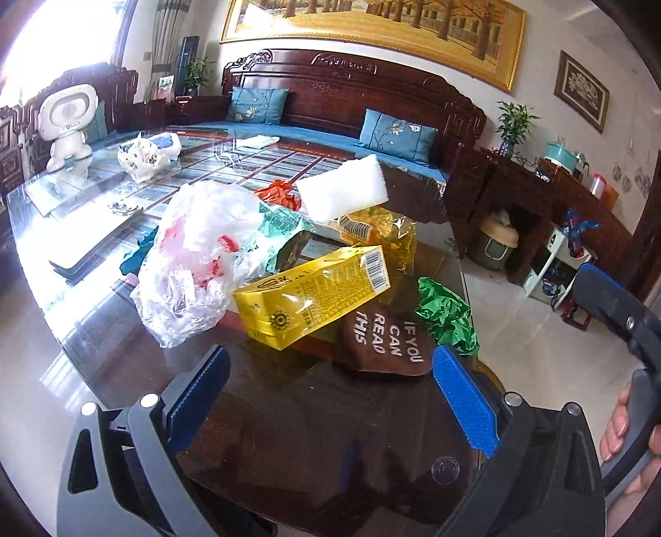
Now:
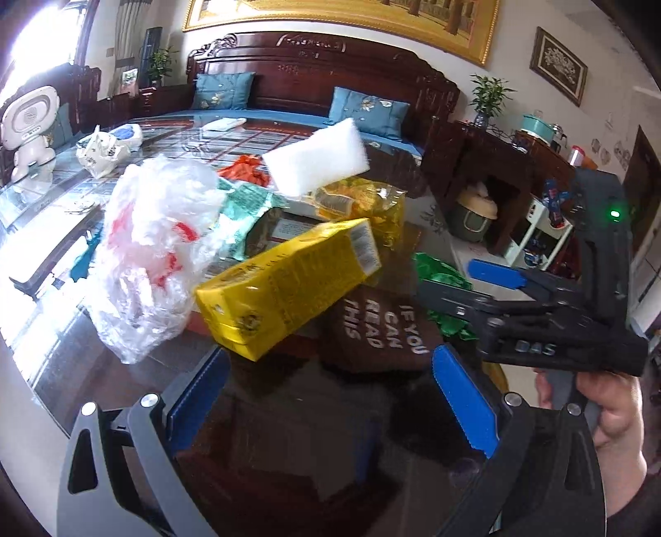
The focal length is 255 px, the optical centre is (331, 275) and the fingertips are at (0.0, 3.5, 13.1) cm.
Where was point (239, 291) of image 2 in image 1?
[276, 295]
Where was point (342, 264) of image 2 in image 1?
[357, 282]
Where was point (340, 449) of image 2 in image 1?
[342, 433]
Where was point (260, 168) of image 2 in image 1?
[293, 192]
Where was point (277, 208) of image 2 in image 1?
[306, 231]
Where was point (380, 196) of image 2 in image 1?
[396, 225]
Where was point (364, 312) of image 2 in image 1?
[372, 323]
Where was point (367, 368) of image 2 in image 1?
[371, 368]
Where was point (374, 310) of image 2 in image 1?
[380, 322]
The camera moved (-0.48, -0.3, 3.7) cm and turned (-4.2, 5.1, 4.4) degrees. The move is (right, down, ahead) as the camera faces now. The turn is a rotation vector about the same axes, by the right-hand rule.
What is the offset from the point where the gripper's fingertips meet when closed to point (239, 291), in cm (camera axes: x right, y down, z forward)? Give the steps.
In image 1: (276, 295)
Lens distortion: too large to triangulate
Depth ~ 11.3 cm
Right of the camera ~ -4.3 cm
Down from the camera ~ 0.7 cm
Offset = (right, down, depth) - fingertips = (-4.3, 0.7, 11.3) - (0.0, 3.5, 13.1) = (-4.3, -2.8, -1.8) cm
Between the fingers? no
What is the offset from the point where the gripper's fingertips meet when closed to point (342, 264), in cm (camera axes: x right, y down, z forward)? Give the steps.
In image 1: (357, 282)
Lens distortion: small
Without the rotation = (357, 282) rotated by (4.2, -5.1, -4.4) degrees = (334, 262)
Disparity in x = 334 - 342 = -8 px, too small to triangulate
Depth ~ 16.3 cm
Right of the camera = (x - centre x) * depth / focal length = (342 - 331) * 16.3 / 255 = 0.7 cm
Down from the camera = (y - centre y) * depth / focal length = (264 - 275) * 16.3 / 255 = -0.7 cm
Offset = (right, down, depth) - fingertips = (0.7, -0.7, 16.3) - (0.0, 3.5, 13.1) = (0.7, -4.2, 3.2) cm
Between the fingers? no
